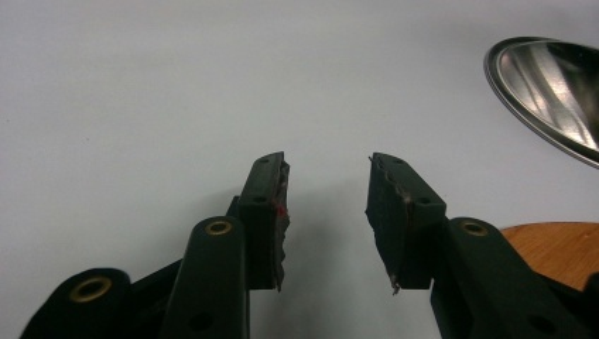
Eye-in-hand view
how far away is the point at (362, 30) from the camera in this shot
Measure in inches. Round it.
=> 9
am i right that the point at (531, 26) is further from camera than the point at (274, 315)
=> Yes.
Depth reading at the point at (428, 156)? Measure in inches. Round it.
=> 6
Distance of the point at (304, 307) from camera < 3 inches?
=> No.
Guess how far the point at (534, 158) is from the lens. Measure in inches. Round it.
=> 6
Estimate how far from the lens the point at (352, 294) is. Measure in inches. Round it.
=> 4
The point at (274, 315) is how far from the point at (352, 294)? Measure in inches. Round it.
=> 1
